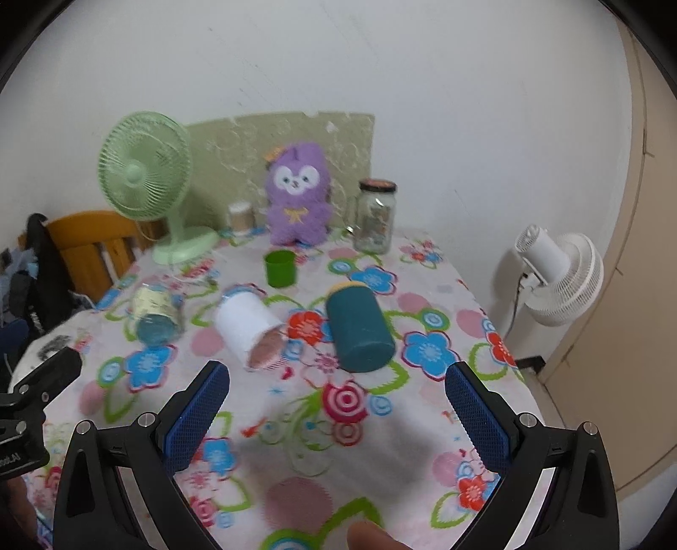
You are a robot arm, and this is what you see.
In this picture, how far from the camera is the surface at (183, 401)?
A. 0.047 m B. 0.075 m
B. 0.075 m
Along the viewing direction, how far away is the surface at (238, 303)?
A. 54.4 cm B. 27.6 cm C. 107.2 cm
B. 27.6 cm
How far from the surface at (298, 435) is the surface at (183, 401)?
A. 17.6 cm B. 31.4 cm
A. 17.6 cm
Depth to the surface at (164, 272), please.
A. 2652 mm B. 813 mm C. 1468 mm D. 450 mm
D. 450 mm
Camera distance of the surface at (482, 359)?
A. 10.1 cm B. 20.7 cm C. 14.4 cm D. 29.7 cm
D. 29.7 cm
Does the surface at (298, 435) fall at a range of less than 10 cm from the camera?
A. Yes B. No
B. No
